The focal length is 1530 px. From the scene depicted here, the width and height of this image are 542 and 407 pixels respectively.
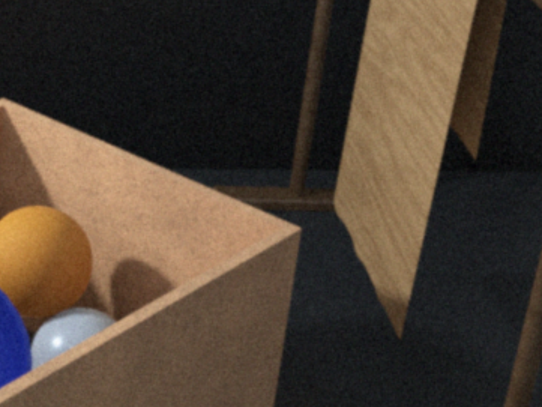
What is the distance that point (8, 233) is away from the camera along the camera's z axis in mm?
985

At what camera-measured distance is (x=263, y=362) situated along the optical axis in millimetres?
999

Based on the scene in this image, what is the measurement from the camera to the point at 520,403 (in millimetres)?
932

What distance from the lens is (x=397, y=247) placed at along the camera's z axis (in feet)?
3.70

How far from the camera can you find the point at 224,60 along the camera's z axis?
148.8cm

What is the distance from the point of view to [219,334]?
934 mm
